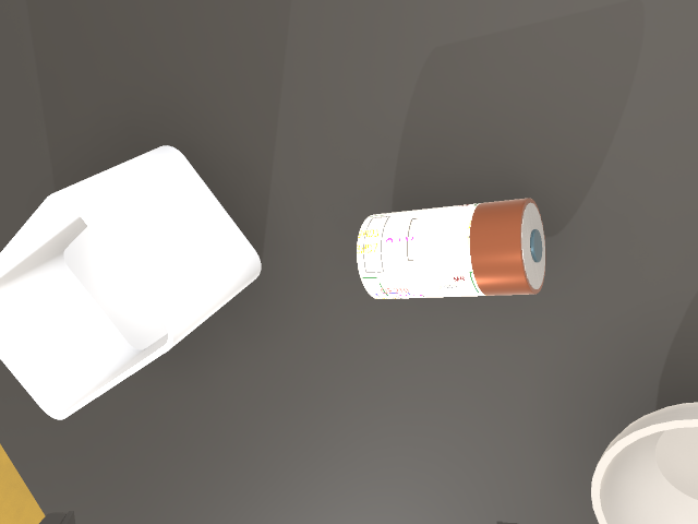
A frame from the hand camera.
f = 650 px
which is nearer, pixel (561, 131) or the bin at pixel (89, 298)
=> pixel (561, 131)
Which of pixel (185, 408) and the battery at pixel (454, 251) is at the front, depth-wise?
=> the battery at pixel (454, 251)
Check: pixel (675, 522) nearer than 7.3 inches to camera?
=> no
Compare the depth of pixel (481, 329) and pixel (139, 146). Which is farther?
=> pixel (139, 146)
